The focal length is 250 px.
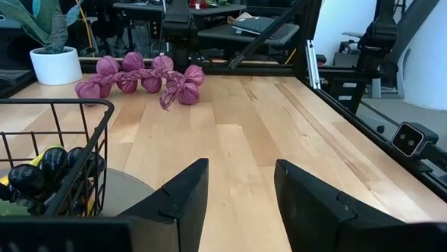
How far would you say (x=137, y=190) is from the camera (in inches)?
12.72

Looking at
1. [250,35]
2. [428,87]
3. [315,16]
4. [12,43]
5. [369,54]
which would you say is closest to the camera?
[315,16]

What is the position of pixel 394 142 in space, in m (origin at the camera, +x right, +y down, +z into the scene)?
(0.307, 0.031, 0.440)

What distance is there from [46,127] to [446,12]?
4.09 m

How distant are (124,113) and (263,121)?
0.30 metres

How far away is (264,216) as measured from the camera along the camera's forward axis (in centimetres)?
29.8

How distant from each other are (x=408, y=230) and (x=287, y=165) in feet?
0.19

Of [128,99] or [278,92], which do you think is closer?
[128,99]

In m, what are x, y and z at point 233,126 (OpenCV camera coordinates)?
(0.021, 0.001, 0.503)

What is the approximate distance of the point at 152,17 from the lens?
132.2cm

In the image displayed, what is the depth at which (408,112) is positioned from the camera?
3419mm

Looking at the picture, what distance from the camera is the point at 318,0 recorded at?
76.5 cm

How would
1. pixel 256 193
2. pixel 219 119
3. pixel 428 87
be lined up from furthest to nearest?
pixel 428 87
pixel 219 119
pixel 256 193

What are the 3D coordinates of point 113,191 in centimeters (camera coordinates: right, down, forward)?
(-14.4, 8.6, 31.7)

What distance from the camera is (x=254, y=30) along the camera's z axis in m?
1.08

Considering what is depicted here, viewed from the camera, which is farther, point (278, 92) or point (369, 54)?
point (369, 54)

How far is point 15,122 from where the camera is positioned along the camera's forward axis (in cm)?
45.8

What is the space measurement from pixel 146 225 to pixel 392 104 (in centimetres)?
442.7

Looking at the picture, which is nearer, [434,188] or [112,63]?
[434,188]

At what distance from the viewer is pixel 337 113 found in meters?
0.60

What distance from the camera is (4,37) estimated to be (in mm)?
2459

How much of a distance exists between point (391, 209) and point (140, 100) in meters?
0.53

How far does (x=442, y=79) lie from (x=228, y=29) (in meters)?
3.43
